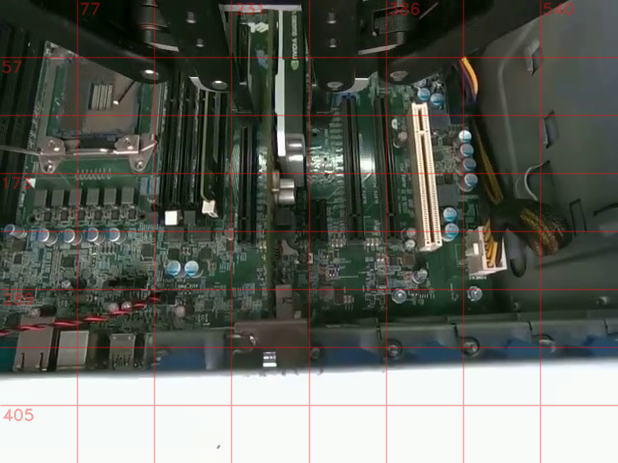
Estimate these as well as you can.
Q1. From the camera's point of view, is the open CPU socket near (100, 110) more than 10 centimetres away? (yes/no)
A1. yes

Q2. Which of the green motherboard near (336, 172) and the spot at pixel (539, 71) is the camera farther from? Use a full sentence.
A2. Of the green motherboard near (336, 172) and the spot at pixel (539, 71), the one sitting further away is the green motherboard near (336, 172).

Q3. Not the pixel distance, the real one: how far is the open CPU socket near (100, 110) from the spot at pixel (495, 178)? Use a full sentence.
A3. The Euclidean distance from the open CPU socket near (100, 110) to the spot at pixel (495, 178) measures 24 centimetres.

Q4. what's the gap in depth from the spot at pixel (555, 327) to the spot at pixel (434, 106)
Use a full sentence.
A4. With the spot at pixel (555, 327) set to zero depth, the spot at pixel (434, 106) sits at 13 centimetres.

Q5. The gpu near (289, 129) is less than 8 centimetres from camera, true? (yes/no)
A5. no

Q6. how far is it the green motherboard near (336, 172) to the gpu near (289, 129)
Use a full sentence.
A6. The segment joining the green motherboard near (336, 172) and the gpu near (289, 129) has a length of 7 centimetres.

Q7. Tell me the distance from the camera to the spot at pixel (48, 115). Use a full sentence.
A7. Seen from the camera, the spot at pixel (48, 115) lies at a depth of 24 centimetres.

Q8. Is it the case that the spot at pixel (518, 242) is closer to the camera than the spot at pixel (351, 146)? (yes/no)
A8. yes

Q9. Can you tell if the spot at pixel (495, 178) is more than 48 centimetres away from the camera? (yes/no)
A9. no

